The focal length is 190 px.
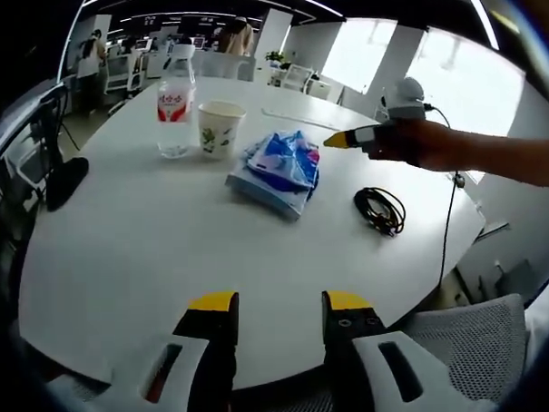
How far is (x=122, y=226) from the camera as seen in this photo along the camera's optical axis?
162 mm

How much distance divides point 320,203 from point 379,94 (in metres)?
3.254

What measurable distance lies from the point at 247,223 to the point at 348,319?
0.162 m

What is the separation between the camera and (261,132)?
409 mm

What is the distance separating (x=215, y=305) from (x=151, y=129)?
38.0 centimetres

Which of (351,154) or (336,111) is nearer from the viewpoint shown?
(351,154)

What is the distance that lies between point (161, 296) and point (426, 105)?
1.303ft

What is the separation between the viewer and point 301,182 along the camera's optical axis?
0.268 metres

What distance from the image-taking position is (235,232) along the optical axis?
205 millimetres

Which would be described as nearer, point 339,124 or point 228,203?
point 228,203

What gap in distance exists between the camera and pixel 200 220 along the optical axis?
7.97 inches

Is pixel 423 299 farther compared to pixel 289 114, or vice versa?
pixel 289 114

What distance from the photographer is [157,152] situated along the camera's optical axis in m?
0.265

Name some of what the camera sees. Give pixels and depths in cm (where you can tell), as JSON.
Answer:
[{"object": "black chair", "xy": [479, 342]}, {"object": "paper cup", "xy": [220, 129], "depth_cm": 24.7}, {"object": "coiled black cable", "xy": [381, 210]}, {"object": "clear water bottle", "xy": [176, 102]}, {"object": "white round table", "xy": [147, 256], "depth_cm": 15.3}, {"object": "grey mesh chair", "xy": [465, 328]}]

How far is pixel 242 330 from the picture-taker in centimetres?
13.4

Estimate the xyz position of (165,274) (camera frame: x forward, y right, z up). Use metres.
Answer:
(0.148, -0.101, -0.062)

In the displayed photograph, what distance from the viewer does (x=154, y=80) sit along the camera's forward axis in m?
3.021

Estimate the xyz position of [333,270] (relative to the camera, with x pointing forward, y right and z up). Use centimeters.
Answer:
(20.2, 6.7, -7.4)
